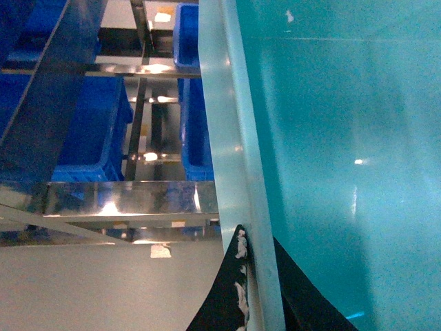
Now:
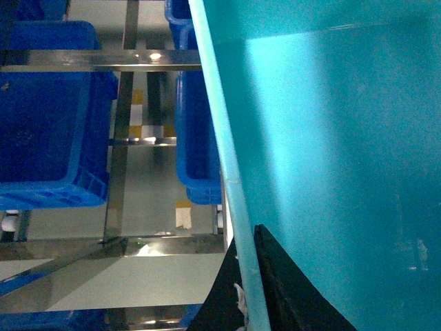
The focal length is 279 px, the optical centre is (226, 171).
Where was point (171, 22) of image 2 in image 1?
[178, 68]
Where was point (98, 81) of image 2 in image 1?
[123, 105]
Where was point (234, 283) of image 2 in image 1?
on the gripper
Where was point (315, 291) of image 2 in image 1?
on the gripper
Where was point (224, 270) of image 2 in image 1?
on the gripper
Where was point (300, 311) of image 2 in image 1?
on the gripper
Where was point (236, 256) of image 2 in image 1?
on the gripper
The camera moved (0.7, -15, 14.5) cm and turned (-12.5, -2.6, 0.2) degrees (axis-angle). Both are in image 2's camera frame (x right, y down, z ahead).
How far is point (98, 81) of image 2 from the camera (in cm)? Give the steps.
In image 1: (123, 105)
Lens distortion: small
Without the rotation = (123, 105) rotated by (12.5, 2.6, -0.2) degrees = (129, 38)
Parallax in y = 38 - 81 = -43 px
Pixels from centre = 38 - 171 = -133 px
Depth = (focal length * move down - pixels from centre * move ahead) / parallax = (279 * (-15) - (-133) * 14.5) / (-43) = (-4185 - (-1928.5)) / (-43) = -2256.5 / (-43) = 52.5 cm
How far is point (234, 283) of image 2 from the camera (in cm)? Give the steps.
In image 1: it moves with the camera, so can't triangulate
Estimated depth ~ 6.8 cm
